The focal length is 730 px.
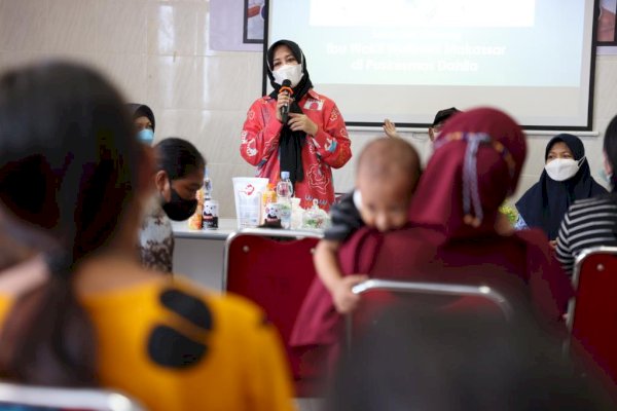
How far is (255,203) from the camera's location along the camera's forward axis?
274 centimetres

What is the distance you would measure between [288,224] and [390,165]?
51.1 inches

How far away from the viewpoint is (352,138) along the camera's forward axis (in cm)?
478

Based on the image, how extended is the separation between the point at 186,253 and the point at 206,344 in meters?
2.29

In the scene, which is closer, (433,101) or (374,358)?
(374,358)

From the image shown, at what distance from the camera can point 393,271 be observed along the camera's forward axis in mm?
1353

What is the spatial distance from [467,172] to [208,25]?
3876 mm

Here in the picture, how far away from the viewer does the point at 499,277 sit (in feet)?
4.38

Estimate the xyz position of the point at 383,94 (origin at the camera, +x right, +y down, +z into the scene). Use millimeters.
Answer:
(481, -719, 4695)

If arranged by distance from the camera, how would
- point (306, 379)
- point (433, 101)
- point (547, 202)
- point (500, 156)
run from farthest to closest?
1. point (433, 101)
2. point (547, 202)
3. point (306, 379)
4. point (500, 156)

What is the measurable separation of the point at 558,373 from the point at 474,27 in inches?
154

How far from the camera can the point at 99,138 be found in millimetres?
666

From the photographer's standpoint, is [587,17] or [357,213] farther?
[587,17]

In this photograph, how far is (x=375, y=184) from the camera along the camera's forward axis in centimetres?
140

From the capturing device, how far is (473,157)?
1355 mm

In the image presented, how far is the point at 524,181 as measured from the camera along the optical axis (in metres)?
4.66

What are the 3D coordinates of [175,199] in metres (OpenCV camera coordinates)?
(-0.45, -0.02, 2.48)

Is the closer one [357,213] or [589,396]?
[589,396]

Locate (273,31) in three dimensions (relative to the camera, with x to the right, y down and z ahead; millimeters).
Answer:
(-232, -1138, 4754)

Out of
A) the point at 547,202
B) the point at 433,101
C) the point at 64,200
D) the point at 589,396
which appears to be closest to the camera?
the point at 64,200

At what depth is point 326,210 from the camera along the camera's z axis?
3535mm

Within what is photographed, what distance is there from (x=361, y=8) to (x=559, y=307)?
3.39m

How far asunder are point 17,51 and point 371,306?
467 cm
